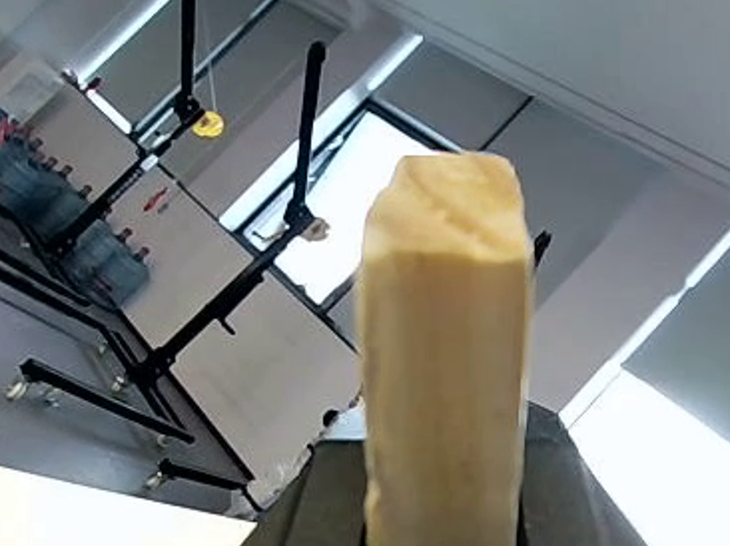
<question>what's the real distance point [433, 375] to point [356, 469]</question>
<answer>23 millimetres</answer>
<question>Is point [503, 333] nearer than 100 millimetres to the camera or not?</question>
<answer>Yep</answer>
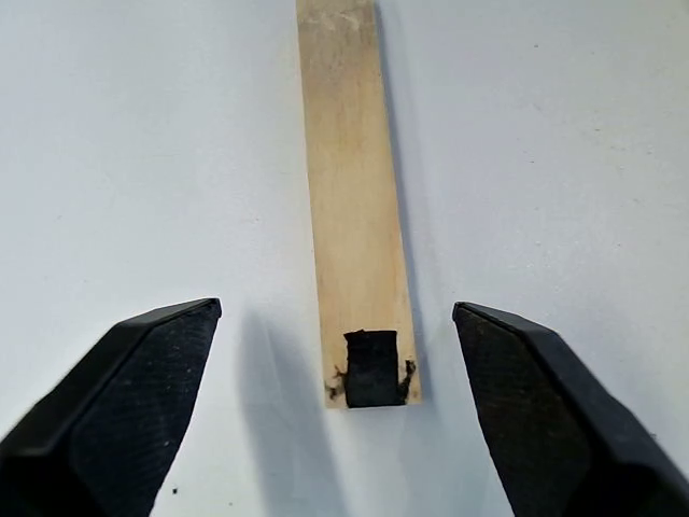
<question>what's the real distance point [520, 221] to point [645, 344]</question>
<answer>55 millimetres</answer>
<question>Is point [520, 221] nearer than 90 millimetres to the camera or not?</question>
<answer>Nope</answer>
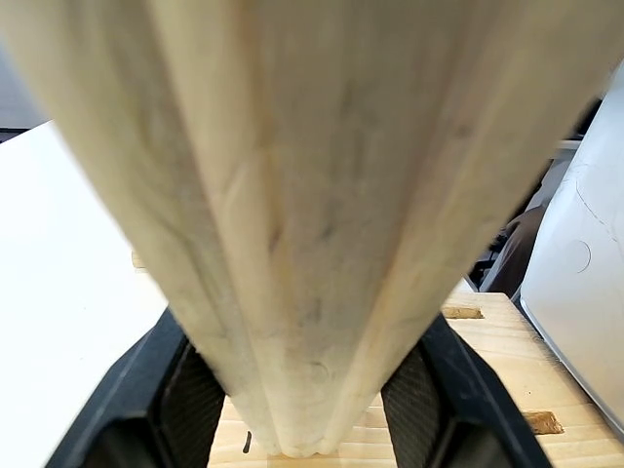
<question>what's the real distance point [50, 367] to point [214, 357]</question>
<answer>181 millimetres</answer>
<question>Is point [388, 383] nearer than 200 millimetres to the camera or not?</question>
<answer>Yep</answer>
